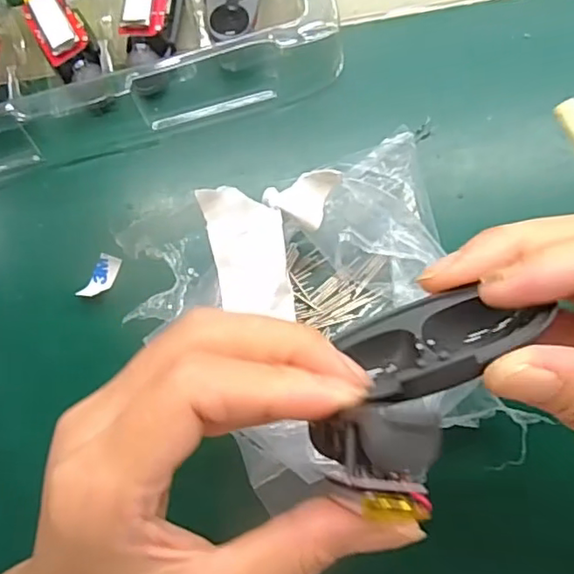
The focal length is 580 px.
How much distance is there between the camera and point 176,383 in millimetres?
143

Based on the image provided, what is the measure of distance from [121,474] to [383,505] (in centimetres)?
6.5

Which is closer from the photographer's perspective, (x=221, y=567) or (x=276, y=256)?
(x=221, y=567)

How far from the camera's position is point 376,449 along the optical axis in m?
0.141

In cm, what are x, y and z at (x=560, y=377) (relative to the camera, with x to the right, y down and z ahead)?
(6.6, 2.3, 15.8)

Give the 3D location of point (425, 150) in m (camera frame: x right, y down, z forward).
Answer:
(0.059, -0.060, 0.272)

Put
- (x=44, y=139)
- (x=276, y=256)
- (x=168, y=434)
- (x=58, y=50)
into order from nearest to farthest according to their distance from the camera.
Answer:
(x=168, y=434), (x=276, y=256), (x=58, y=50), (x=44, y=139)

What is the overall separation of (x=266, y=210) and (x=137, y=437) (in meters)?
0.106

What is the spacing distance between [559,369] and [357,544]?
69 mm

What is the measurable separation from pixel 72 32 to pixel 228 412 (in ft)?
0.639

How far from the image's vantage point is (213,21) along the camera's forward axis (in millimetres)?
251

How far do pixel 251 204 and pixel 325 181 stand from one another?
0.106ft

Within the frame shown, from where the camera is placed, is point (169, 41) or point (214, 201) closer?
point (214, 201)

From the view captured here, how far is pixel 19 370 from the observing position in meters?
0.269

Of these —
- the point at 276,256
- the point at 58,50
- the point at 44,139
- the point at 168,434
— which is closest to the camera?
the point at 168,434

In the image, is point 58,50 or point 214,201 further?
point 58,50

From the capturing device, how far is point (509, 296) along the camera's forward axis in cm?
16.0

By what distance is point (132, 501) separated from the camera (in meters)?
0.143

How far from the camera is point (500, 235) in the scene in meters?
0.176

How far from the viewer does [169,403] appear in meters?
0.142

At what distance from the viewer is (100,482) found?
141 millimetres

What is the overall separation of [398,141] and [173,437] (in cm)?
17.9

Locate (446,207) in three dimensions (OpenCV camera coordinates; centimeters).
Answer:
(6.7, -3.4, 26.8)
